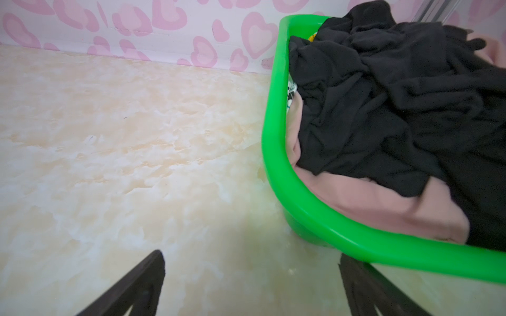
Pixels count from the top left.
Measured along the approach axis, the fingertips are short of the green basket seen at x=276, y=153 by 3.5 centimeters.
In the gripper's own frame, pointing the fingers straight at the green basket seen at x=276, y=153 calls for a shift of 1.6 centimeters to the right and 4.2 centimeters up.
